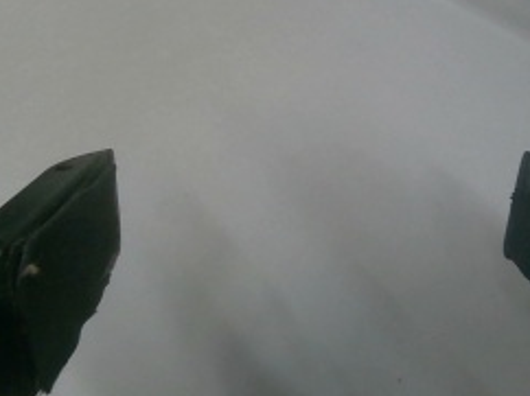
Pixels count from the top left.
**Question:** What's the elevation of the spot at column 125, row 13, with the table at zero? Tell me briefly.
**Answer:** Its height is 0.0 cm.

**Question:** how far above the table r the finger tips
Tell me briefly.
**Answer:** The drop is 3.4 cm.

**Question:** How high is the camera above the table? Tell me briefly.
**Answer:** The camera is at 12.9 cm.

